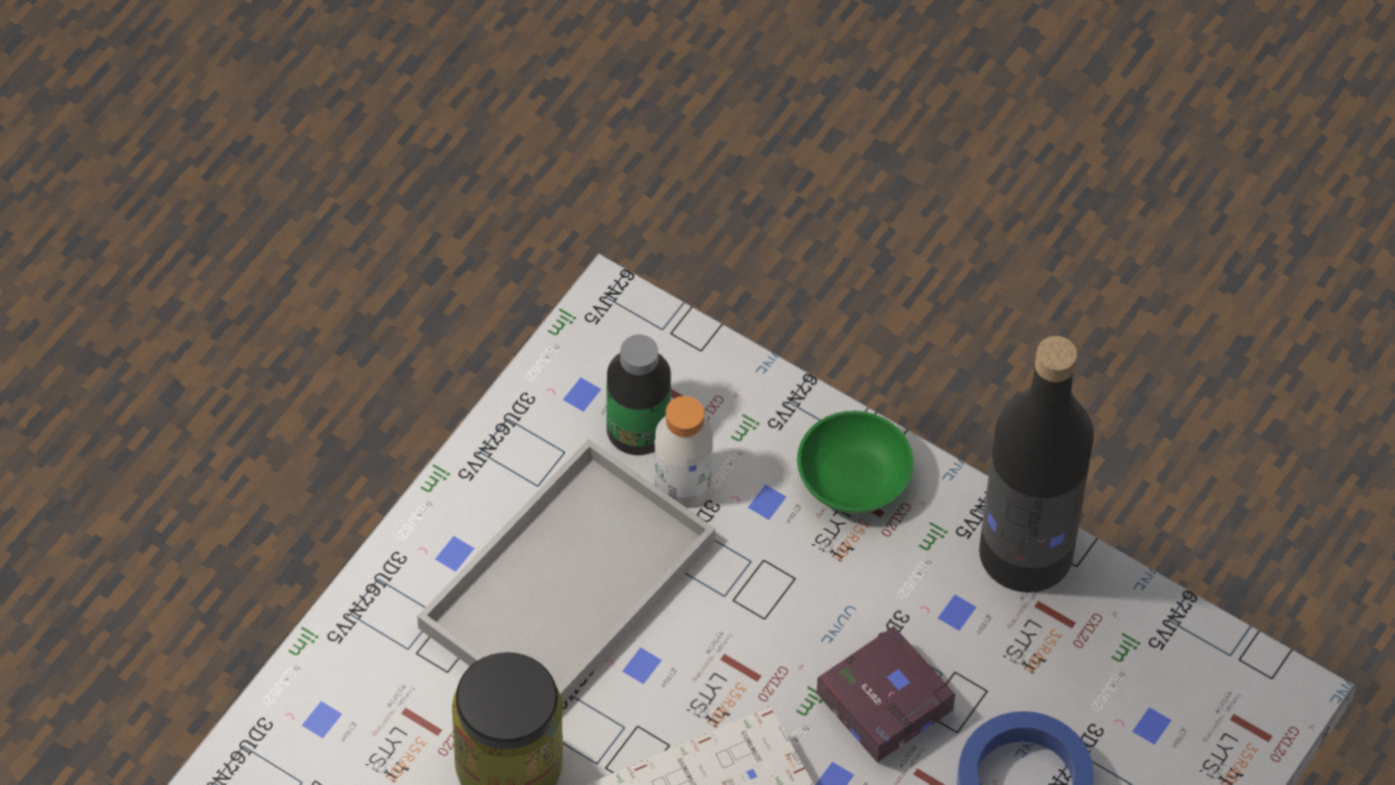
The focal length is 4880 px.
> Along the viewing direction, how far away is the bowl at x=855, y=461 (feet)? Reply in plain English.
Its depth is about 12.9 ft.
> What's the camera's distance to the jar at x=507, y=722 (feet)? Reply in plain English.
12.1 ft from the camera.
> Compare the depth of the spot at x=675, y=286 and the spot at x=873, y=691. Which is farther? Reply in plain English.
It's the spot at x=675, y=286.
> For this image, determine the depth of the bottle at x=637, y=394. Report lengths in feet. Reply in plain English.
12.7 ft.
